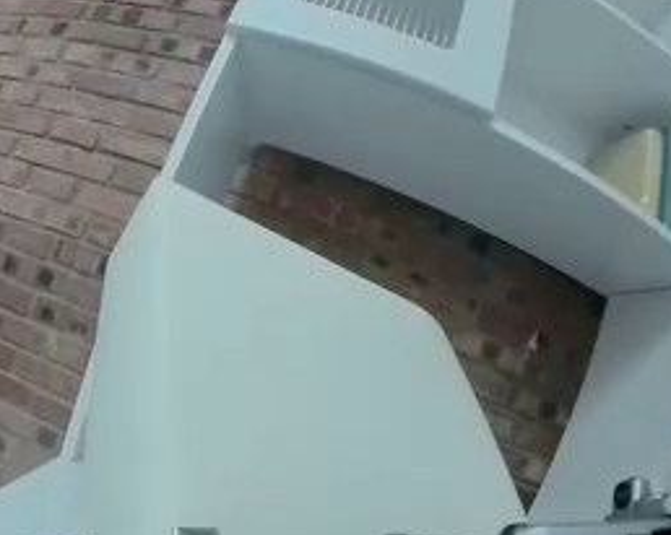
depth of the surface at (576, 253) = 638 mm
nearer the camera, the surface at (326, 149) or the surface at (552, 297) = the surface at (326, 149)
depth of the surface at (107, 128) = 696 mm
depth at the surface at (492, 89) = 435 mm
